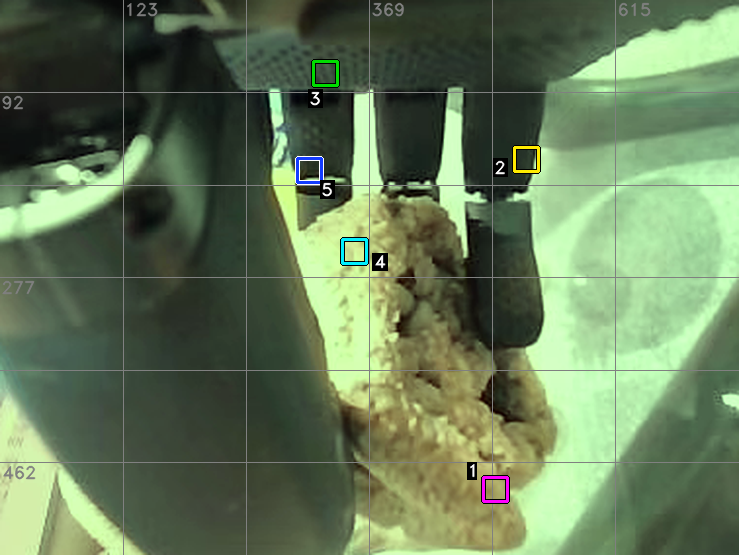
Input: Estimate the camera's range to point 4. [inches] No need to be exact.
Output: 5in.
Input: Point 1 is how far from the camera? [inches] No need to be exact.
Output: 4in.
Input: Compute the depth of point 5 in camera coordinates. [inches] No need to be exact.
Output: 5in.
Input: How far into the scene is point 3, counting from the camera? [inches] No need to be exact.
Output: 3in.
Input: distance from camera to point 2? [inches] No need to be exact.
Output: 5in.
